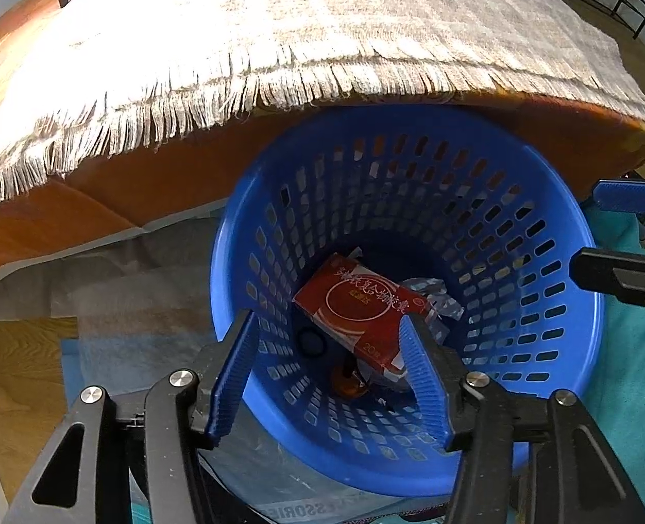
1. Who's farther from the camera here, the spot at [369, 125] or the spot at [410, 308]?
spot at [410, 308]
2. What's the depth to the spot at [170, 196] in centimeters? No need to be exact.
24
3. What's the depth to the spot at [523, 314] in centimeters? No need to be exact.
23
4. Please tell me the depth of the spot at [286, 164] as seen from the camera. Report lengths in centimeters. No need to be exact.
19
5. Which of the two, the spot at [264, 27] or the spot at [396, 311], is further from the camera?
spot at [396, 311]
